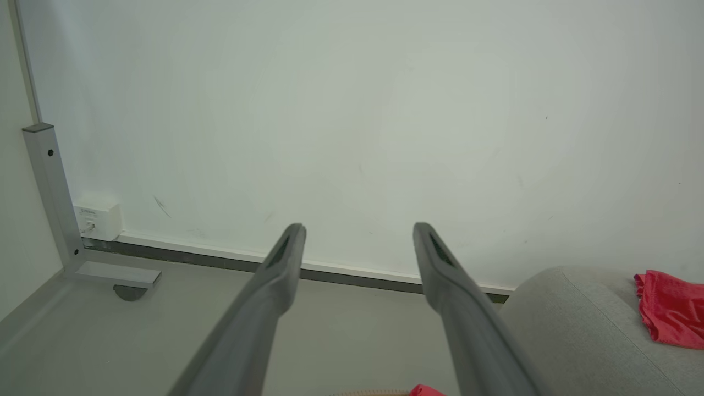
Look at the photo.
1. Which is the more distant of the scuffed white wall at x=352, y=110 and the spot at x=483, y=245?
The spot at x=483, y=245
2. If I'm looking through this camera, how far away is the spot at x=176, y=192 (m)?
0.647 m
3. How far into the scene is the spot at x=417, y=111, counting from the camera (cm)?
60.3 cm
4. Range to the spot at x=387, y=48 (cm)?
53.8 cm
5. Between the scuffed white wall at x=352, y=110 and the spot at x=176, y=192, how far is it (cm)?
46.9 cm
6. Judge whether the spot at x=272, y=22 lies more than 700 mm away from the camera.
Nope
